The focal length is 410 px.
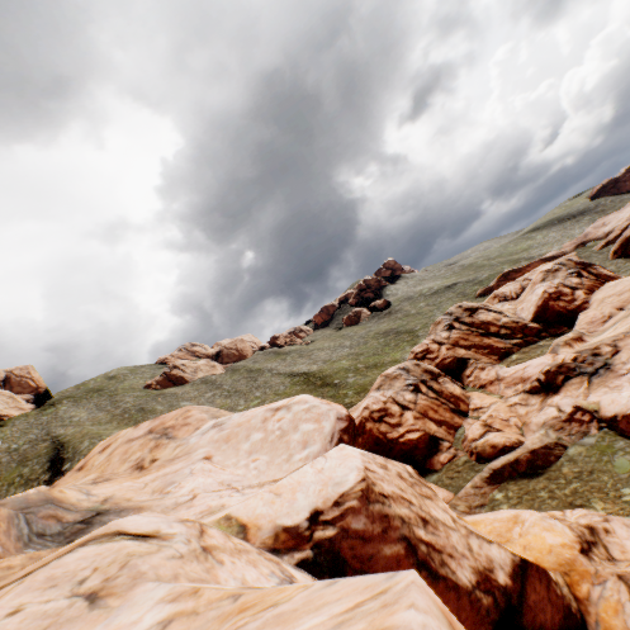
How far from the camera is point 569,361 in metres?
36.7

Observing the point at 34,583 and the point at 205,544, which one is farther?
the point at 205,544

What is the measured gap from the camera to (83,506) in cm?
1529

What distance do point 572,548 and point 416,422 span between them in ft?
70.2

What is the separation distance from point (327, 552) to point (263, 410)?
12.0m

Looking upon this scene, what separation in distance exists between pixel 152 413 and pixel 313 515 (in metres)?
71.6

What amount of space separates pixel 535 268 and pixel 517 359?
35.0m

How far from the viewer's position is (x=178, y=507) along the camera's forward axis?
1404 cm

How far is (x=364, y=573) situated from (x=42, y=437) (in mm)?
82479

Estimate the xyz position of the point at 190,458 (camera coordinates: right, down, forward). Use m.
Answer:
(-5.85, 6.85, 18.89)

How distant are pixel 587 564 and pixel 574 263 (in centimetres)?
5232

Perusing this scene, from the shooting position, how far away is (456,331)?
52.6 meters

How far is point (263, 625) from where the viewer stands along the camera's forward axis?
339 centimetres

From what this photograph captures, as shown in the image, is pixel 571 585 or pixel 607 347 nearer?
pixel 571 585

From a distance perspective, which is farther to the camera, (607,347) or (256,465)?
(607,347)

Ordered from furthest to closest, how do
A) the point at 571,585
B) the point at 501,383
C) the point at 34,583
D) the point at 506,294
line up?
1. the point at 506,294
2. the point at 501,383
3. the point at 571,585
4. the point at 34,583

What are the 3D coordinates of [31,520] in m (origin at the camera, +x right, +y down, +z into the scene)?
(-8.99, 6.56, 12.62)

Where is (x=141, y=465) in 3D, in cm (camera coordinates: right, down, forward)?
(-896, 789, 2068)

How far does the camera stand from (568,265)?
187 ft

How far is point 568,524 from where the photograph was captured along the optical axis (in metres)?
17.8

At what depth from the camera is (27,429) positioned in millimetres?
76359

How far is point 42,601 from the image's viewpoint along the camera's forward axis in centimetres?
616

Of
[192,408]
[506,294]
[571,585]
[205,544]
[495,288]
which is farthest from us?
[495,288]
